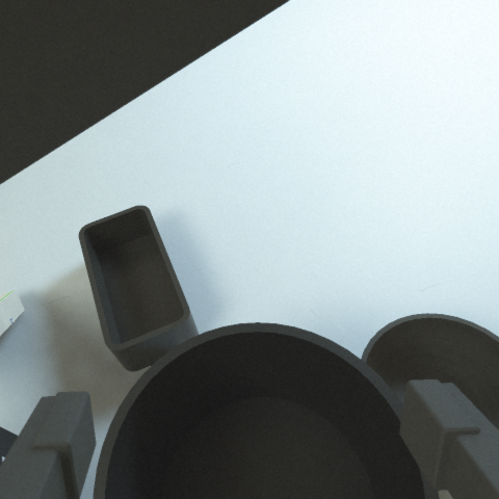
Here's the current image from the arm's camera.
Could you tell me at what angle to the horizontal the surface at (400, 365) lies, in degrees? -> About 37 degrees
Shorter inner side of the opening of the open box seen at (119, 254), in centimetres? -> About 5 cm
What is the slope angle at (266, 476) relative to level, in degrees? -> About 0 degrees
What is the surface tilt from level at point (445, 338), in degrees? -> About 62 degrees
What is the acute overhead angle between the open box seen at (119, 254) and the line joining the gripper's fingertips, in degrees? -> About 71 degrees
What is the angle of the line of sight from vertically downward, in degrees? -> About 36 degrees
